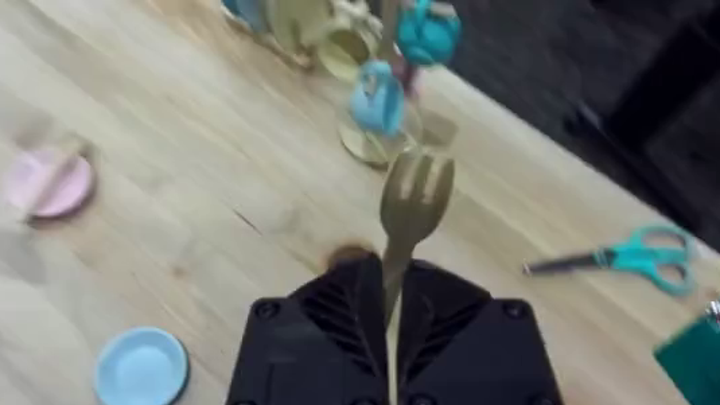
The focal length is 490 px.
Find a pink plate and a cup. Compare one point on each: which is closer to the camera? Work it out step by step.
Pink plate: at (73, 189), depth ≈ 51.0 cm
Cup: at (377, 100), depth ≈ 46.1 cm
Comparison: 46.1 < 51.0
Closer: cup
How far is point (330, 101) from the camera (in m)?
0.594
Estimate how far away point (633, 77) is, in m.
1.816
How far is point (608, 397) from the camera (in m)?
0.497
